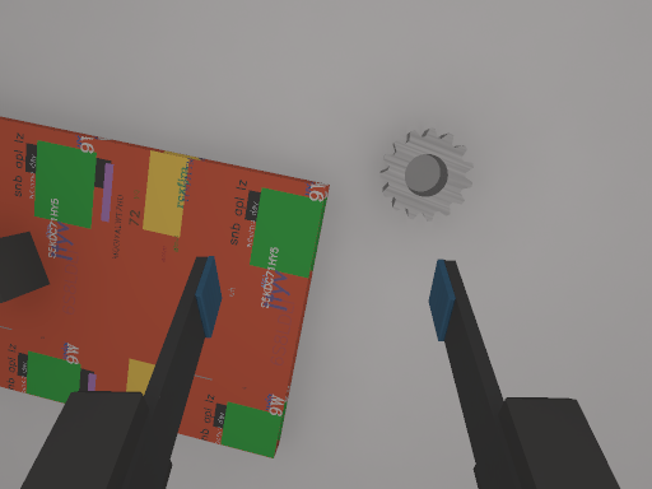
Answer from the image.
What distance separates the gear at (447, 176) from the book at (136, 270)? 13.7 cm
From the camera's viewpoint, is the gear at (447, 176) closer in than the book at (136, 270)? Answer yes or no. yes
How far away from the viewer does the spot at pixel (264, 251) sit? 18.5 cm
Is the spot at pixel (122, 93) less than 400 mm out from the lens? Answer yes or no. yes
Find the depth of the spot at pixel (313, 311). 20.1 cm
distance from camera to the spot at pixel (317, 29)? 17.7 cm
